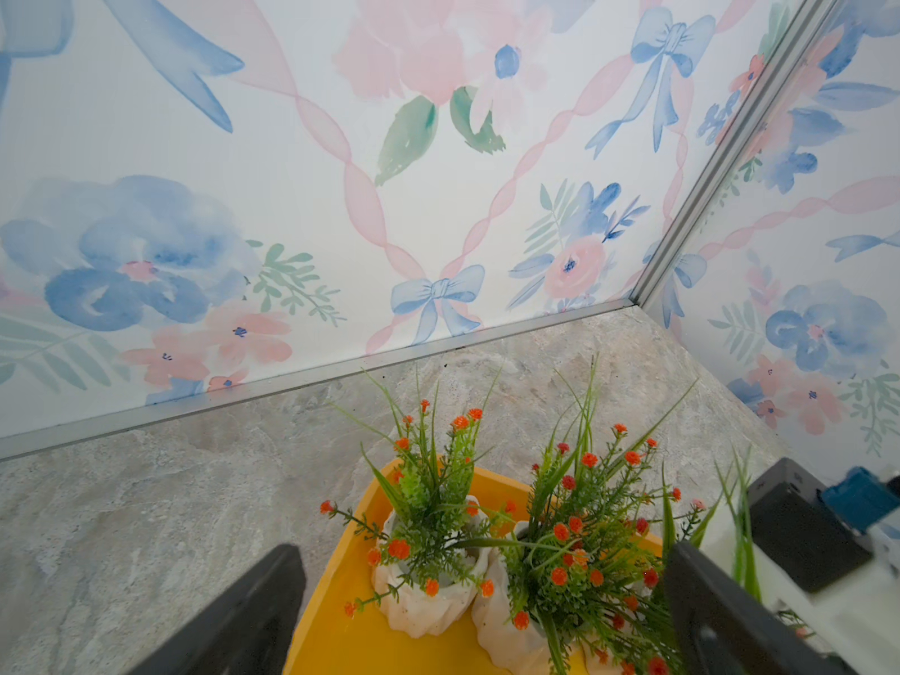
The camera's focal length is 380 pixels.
If the gripper stays put, does the potted gypsophila at 427,570 need to shift left to align with it? Write 1 for yes and 0 for no.
0
If the potted gypsophila at 427,570 had to go to where the white pot at 420,615 is, what would the move be in the camera's left/right, up/down and forward/back directions? Use inches.
Left: 0.4 inches / down: 2.0 inches / forward: 1.4 inches
